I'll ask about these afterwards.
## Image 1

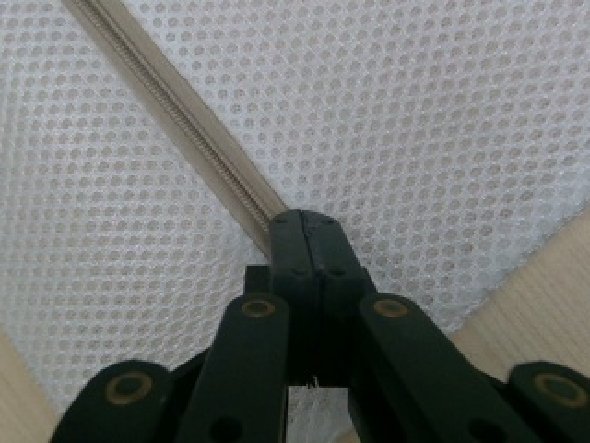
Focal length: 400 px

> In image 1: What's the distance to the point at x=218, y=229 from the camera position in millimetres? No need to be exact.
The distance from the camera to the point at x=218, y=229 is 100 millimetres.
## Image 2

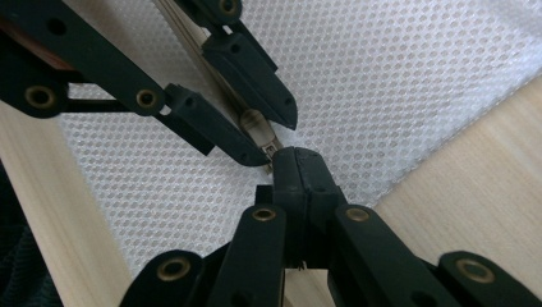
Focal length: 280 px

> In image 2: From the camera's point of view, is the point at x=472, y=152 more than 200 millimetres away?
no
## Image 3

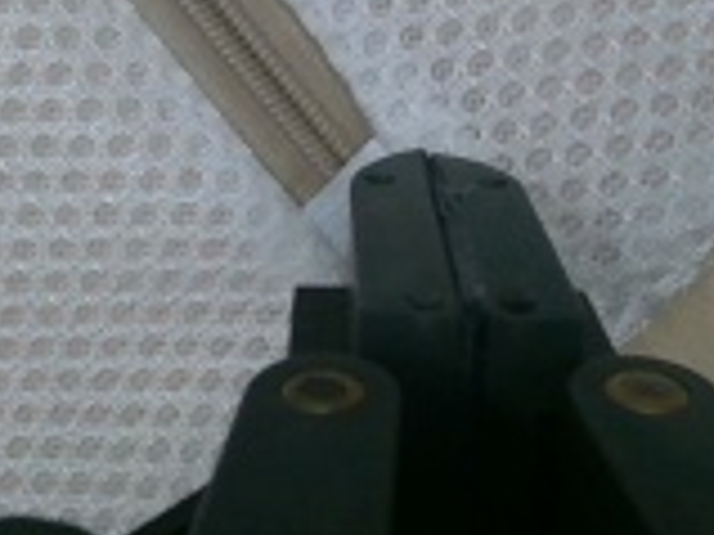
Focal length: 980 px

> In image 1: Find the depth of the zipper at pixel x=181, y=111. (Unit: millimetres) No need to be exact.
The camera sees the zipper at pixel x=181, y=111 at a depth of 117 millimetres.
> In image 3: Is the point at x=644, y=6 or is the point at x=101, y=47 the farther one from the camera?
Of the point at x=644, y=6 and the point at x=101, y=47, the more remote from the camera is the point at x=101, y=47.
